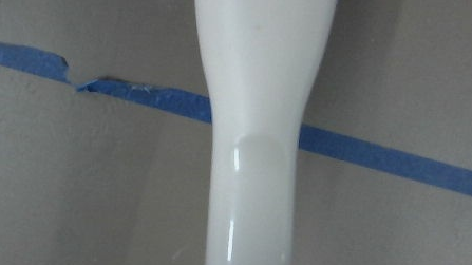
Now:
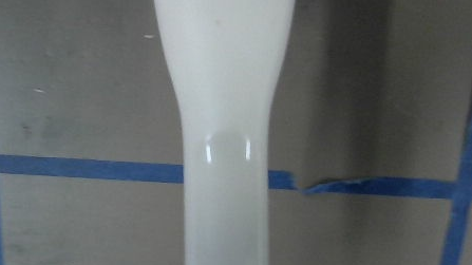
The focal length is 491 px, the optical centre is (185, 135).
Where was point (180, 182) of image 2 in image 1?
out of view
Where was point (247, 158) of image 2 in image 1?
moved
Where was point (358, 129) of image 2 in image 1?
[154, 16]
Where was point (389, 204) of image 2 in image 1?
[182, 127]
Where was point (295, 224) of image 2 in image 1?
[62, 129]
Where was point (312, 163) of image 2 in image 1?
[91, 50]
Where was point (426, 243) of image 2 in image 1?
hidden
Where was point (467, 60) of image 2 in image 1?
out of view
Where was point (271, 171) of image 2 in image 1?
[39, 51]
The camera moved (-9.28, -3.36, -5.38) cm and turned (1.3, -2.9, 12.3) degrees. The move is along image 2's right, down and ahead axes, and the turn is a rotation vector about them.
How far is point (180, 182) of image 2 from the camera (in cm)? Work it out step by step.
Same point in image 1: out of view, so can't triangulate
Depth ~ 24.4 cm
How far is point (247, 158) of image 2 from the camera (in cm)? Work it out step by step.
Same point in image 1: it moved, so can't triangulate
Depth ~ 12.2 cm
